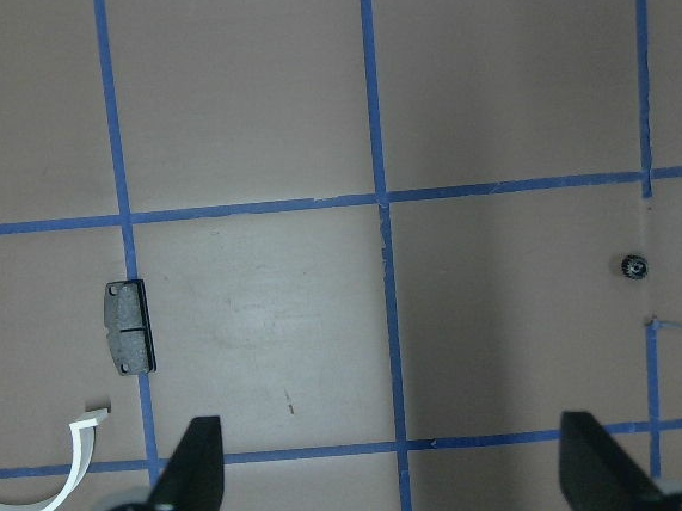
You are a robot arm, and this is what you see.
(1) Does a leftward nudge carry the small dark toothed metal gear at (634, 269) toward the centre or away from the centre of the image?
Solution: Toward the centre.
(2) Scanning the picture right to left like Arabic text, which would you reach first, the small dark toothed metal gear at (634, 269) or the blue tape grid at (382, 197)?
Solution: The small dark toothed metal gear.
